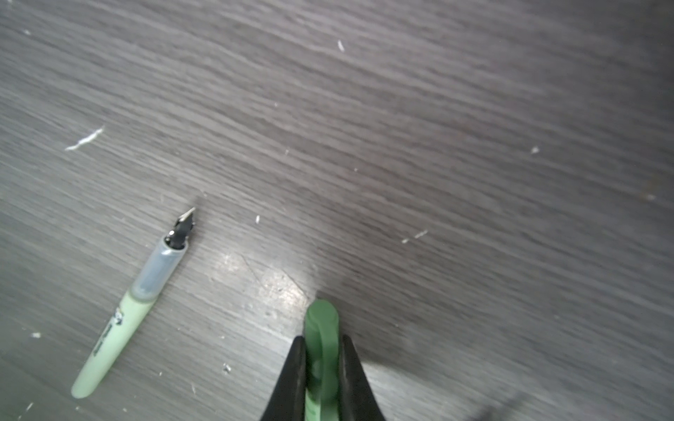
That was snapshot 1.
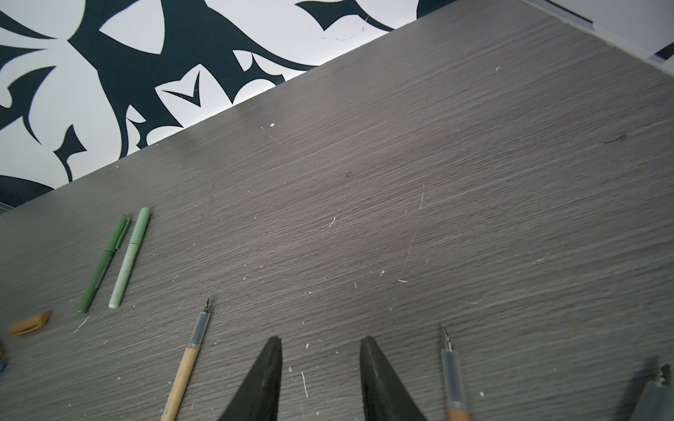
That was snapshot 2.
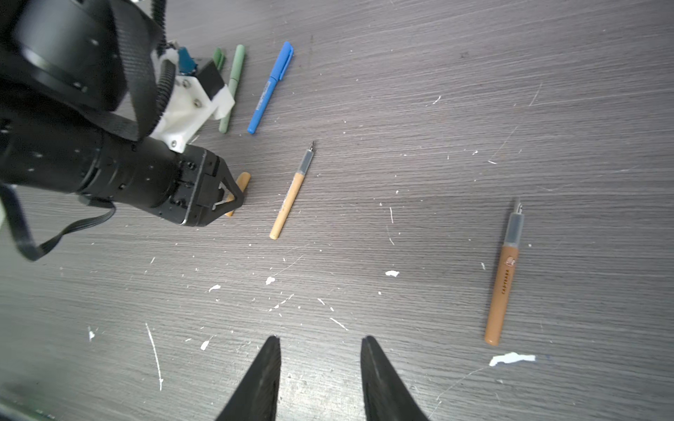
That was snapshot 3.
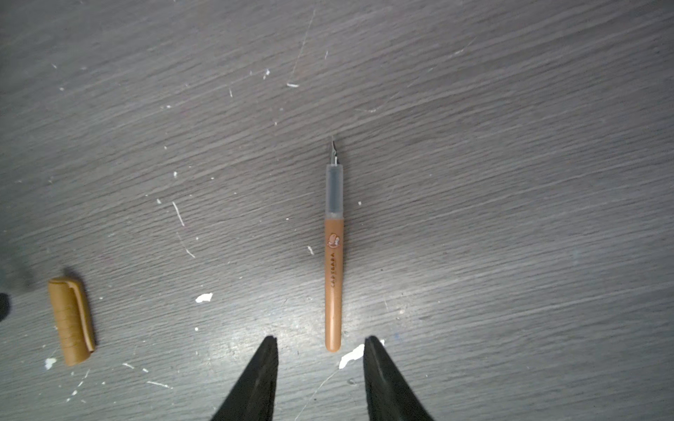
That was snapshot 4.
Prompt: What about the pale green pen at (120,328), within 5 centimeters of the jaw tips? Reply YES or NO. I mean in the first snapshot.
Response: NO

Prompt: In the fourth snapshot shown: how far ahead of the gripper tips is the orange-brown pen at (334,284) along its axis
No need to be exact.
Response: 5 centimeters

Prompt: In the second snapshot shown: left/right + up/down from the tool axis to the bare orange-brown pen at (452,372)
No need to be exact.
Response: 9 centimeters right, then 7 centimeters down

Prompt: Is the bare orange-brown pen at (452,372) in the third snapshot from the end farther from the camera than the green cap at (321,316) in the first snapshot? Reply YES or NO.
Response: YES

